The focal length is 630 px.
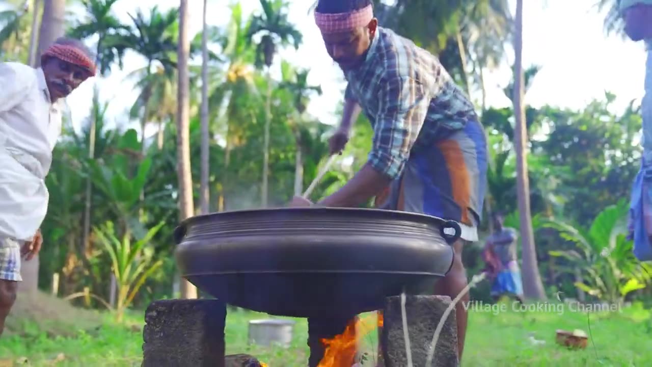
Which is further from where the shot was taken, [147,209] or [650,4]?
[147,209]

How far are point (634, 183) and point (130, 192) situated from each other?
11387 mm

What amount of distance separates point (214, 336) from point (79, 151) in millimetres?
13922

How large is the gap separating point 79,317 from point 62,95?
17.4ft

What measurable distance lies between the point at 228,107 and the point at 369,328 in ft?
69.4

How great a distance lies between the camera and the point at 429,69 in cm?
229

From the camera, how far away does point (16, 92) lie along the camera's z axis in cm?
231

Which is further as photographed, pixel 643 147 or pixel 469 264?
pixel 469 264

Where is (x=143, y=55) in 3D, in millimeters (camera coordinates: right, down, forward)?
(-5582, -3900, 19328)

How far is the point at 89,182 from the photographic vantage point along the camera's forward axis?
578 inches

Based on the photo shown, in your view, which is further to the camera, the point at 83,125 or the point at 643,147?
the point at 83,125

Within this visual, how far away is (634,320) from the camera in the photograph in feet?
24.1

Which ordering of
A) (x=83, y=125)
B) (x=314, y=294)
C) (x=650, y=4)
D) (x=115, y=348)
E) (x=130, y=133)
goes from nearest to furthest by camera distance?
(x=314, y=294) < (x=650, y=4) < (x=115, y=348) < (x=130, y=133) < (x=83, y=125)

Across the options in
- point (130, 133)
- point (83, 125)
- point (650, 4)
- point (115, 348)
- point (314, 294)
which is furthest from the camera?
point (83, 125)

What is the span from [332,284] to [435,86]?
97 cm

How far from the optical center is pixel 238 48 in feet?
78.8

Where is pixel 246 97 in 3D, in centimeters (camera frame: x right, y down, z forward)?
(-290, -314, 2302)

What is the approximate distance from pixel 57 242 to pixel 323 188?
23.3 ft

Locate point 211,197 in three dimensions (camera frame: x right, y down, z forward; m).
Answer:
(-3.88, 0.46, 21.47)

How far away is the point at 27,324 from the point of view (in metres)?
5.91

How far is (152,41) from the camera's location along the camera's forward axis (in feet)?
62.5

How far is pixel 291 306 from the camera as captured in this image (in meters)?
1.85

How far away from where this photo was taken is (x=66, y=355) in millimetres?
4516
